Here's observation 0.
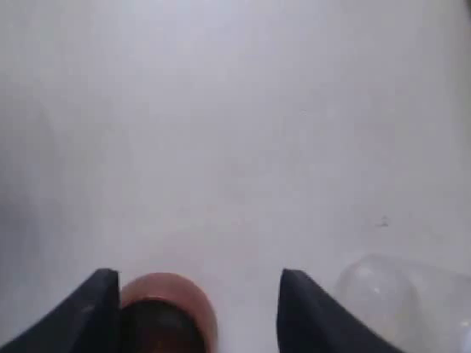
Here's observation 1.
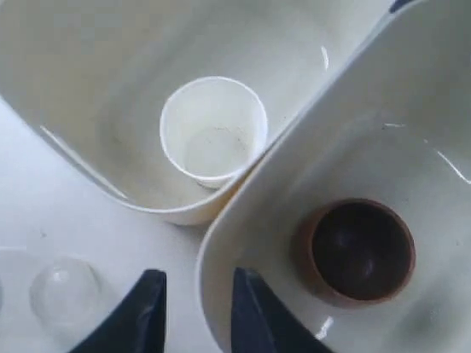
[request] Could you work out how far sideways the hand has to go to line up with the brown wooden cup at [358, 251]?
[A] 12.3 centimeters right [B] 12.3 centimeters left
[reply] [A] 12.3 centimeters right
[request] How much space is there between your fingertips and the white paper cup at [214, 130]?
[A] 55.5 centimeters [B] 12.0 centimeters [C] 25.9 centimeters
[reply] [C] 25.9 centimeters
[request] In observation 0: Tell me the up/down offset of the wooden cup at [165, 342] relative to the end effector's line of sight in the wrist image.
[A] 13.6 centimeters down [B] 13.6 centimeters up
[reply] [A] 13.6 centimeters down
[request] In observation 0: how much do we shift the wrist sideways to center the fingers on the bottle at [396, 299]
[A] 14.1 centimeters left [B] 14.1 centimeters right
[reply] [B] 14.1 centimeters right
